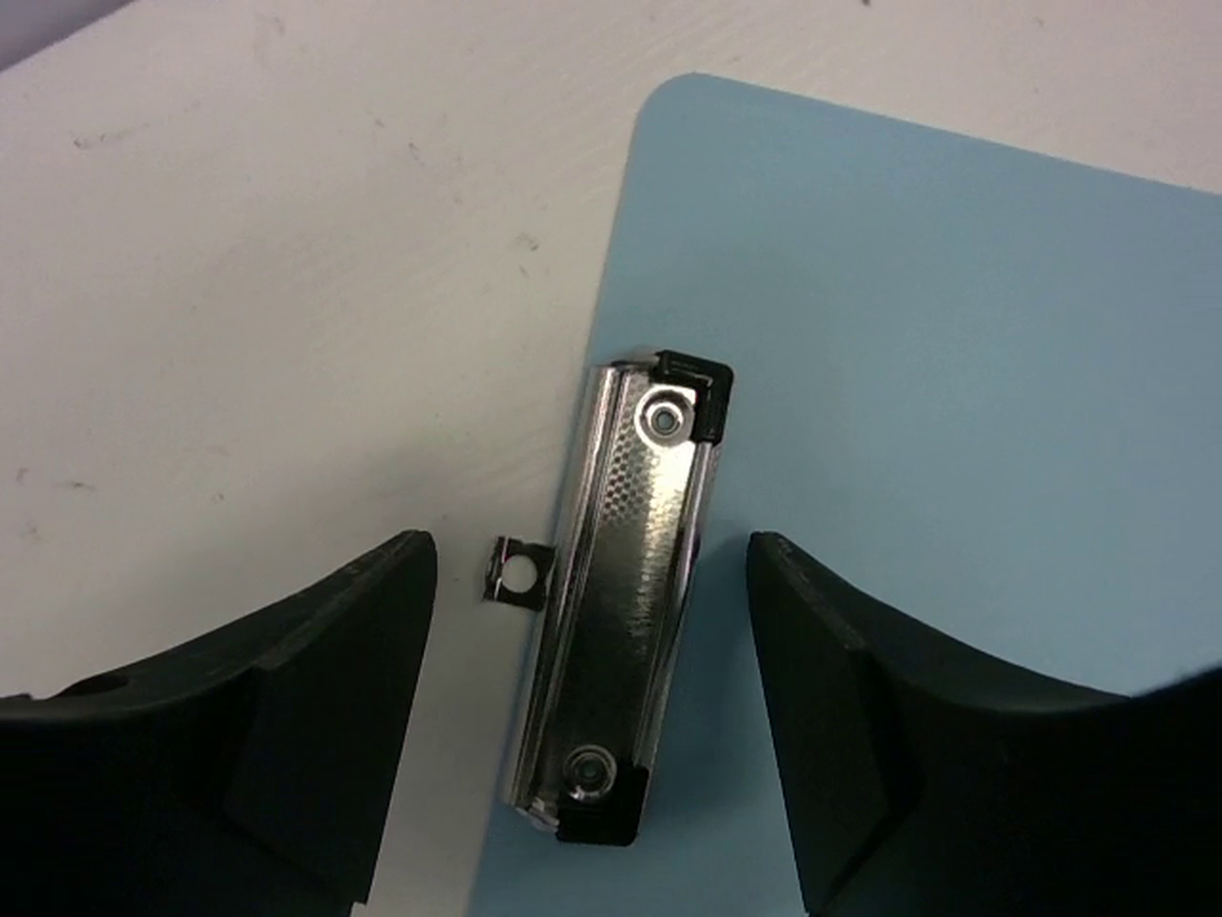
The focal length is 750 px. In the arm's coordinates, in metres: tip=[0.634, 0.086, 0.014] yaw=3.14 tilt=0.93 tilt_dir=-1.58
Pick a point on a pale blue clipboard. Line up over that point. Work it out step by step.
Pale blue clipboard: at (917, 365)
Spot straight below the gripper: (587, 549)
Gap right in the picture ≈ 0.067 m
Gap up in the picture ≈ 0.037 m
Picture right, in the arm's axes = (cos(yaw), sin(yaw)) = (cos(3.14), sin(3.14)) = (-1.000, 0.002)
Picture up, in the arm's axes = (-sin(yaw), cos(yaw)) = (-0.002, -1.000)
Move = gap right × picture right + gap up × picture up = 0.067 × (-1.000, 0.002) + 0.037 × (-0.002, -1.000) = (-0.067, -0.037) m
Target = tip + move = (0.634, 0.086) + (-0.067, -0.037) = (0.567, 0.049) m
Length of the move = √((-0.067)² + (-0.037)²) = 0.077 m
Already lined up (within 0.02 m)? 0.077 ≥ 0.02, so no
